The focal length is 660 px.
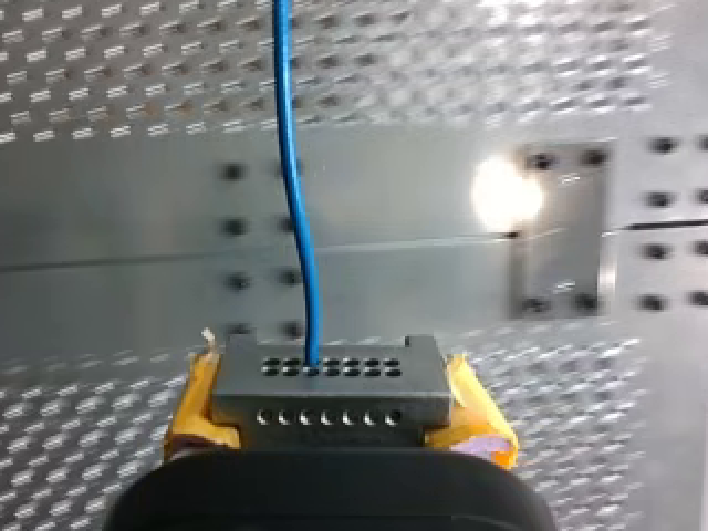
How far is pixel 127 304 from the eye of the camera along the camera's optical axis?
14.49 inches

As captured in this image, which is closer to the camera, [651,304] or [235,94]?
[235,94]

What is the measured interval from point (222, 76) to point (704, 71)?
268 millimetres

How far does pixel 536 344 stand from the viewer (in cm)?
40.0

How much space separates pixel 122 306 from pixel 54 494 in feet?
0.391

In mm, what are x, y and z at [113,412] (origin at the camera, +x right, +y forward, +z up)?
(-138, 376, -85)

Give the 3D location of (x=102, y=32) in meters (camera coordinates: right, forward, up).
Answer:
(-0.131, 0.348, 0.122)

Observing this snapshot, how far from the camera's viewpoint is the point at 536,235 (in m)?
0.388

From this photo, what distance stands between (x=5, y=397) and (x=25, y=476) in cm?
4.9

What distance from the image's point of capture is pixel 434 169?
37.8cm

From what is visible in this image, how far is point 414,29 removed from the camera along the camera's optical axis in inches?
14.41

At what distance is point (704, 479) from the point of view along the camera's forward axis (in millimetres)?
426

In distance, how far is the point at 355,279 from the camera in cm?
38.2

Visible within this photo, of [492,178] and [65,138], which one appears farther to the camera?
[492,178]

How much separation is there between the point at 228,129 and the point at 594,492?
1.017 ft

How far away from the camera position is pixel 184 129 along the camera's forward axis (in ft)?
1.178

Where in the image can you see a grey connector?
(332, 372)

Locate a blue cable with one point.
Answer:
(297, 189)

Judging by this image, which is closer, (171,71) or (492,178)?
(171,71)
